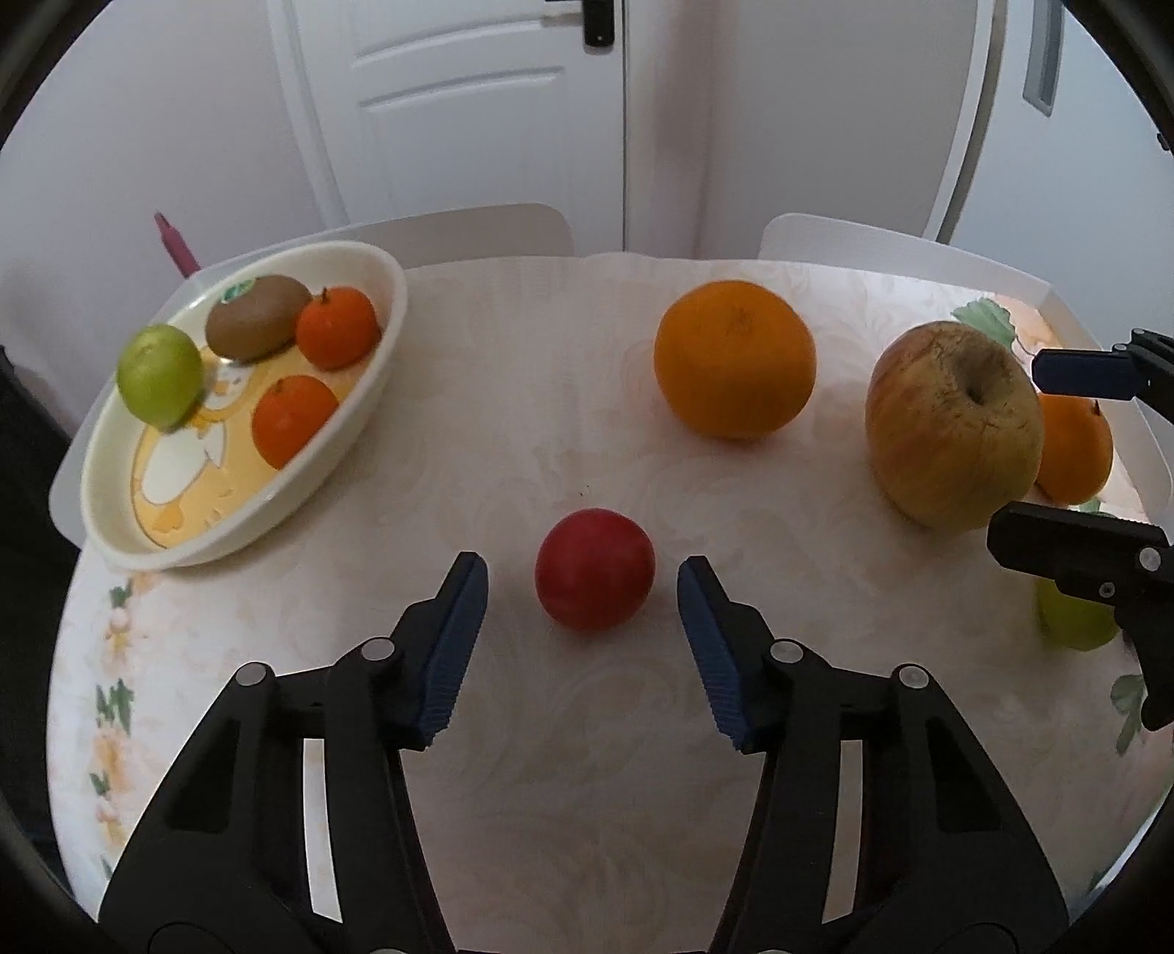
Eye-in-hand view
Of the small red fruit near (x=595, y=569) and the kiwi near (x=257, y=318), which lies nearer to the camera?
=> the small red fruit
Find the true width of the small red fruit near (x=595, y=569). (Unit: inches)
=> approximately 1.2 inches
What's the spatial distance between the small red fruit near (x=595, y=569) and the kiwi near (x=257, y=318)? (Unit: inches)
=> approximately 7.7 inches
